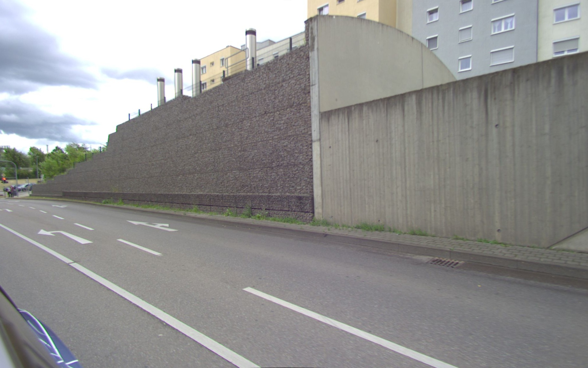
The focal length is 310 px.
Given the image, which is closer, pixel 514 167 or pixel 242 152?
pixel 514 167

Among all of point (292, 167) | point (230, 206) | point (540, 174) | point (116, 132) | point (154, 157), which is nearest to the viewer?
point (540, 174)

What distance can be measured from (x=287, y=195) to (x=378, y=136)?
3702 mm

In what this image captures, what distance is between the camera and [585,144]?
16.4 feet

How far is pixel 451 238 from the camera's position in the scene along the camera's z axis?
6465 mm

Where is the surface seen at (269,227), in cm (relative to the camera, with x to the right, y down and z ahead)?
(-62, 130, 920)

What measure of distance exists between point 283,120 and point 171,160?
363 inches

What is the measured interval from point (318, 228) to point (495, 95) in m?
4.95

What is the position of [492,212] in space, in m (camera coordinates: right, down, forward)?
(3.96, 0.55, 5.96)

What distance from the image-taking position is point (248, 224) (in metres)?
9.89

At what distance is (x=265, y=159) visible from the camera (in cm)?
1125

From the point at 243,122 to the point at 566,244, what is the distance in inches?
407

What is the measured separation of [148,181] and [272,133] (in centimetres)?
1195

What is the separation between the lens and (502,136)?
5.79m

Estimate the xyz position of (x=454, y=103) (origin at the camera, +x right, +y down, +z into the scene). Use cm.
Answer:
(345, -161, 637)

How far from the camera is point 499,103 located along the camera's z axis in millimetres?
5807

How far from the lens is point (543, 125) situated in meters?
5.38

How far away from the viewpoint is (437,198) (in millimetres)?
6669

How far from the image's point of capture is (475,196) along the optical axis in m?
6.14

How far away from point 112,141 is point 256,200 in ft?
67.4

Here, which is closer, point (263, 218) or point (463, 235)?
point (463, 235)

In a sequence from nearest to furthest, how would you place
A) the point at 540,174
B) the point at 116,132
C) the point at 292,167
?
1. the point at 540,174
2. the point at 292,167
3. the point at 116,132

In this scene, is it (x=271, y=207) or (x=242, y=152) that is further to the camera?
(x=242, y=152)
